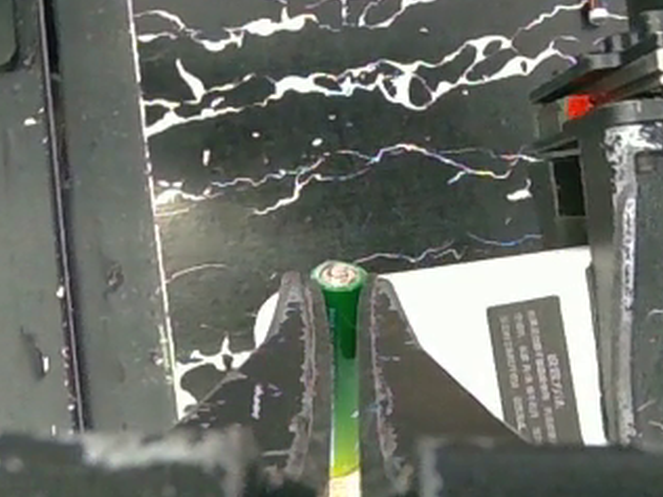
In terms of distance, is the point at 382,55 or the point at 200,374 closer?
the point at 200,374

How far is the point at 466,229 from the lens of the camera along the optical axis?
0.408 metres

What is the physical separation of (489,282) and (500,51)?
0.908 feet

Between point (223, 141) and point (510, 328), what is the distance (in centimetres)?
24.1

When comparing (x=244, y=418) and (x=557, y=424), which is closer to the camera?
(x=244, y=418)

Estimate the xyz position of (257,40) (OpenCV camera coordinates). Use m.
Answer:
(-0.037, -0.104, 0.407)

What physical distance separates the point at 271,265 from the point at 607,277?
0.232 metres

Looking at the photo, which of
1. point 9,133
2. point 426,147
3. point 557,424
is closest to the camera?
point 557,424

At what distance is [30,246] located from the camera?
0.369 meters

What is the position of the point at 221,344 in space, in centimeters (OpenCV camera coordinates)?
(-5.0, 4.3, 37.8)

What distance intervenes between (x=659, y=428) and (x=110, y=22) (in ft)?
1.053

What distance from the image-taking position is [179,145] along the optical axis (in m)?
0.390

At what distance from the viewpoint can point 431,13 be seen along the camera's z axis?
1.399 ft

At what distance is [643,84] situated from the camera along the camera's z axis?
0.159 metres

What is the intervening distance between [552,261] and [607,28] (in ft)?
1.006

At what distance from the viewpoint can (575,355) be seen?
0.184 meters

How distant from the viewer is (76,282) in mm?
376

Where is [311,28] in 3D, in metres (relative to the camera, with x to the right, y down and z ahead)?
(-0.010, -0.112, 0.413)

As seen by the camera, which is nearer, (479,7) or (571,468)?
(571,468)

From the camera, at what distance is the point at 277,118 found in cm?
40.1

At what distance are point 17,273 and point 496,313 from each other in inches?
9.95

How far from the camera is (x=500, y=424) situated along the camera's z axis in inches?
3.23

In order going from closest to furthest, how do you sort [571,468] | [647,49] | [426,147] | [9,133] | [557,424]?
[571,468] → [647,49] → [557,424] → [9,133] → [426,147]
